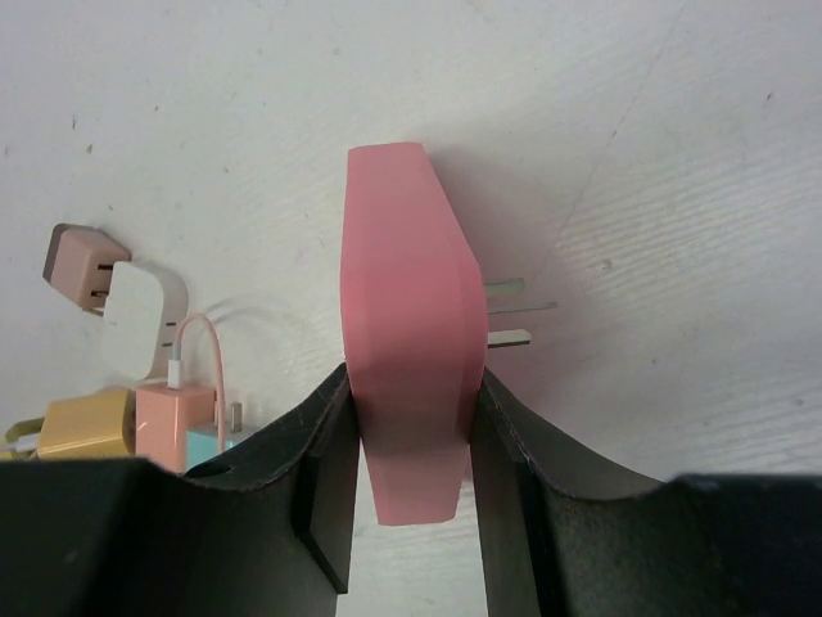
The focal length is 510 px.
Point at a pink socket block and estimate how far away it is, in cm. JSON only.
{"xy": [412, 292], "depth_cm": 10.7}
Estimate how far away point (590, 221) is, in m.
0.194
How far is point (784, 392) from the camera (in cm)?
16.7
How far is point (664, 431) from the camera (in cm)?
18.4
